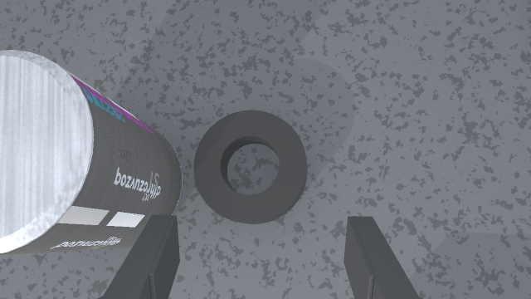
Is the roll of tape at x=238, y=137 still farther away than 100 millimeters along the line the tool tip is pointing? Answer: no
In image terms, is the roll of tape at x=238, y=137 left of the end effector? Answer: yes
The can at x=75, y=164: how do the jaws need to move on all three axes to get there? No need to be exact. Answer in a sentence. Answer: From the current fingertip position, the can at x=75, y=164 is reached by moving 62 millimeters to the left, 31 millimeters up and 3 millimeters back.
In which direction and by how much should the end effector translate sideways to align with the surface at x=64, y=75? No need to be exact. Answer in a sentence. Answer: The side offset from the fingertips to the surface at x=64, y=75 works out to 70 millimeters to the left.
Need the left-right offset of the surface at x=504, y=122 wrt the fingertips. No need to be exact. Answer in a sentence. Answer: The arm's lateral step to align the jaws with the surface at x=504, y=122 is 134 millimeters to the right.
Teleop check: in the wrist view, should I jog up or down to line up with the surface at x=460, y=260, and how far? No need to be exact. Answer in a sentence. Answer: For the arm to point straight at the surface at x=460, y=260, its up/down shift in the gripper's own frame is 48 millimeters down.
